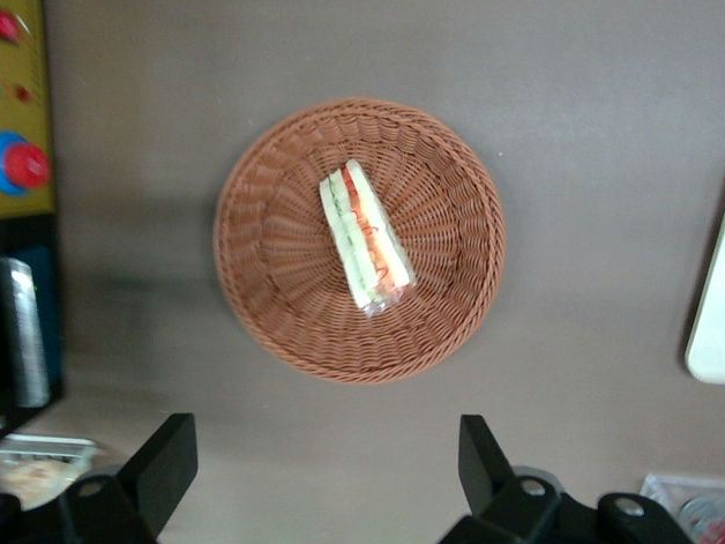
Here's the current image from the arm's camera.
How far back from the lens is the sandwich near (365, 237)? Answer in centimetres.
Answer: 40.7 cm
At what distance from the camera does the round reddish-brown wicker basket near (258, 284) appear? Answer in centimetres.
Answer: 49.8 cm
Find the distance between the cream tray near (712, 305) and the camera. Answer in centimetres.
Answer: 49.6 cm
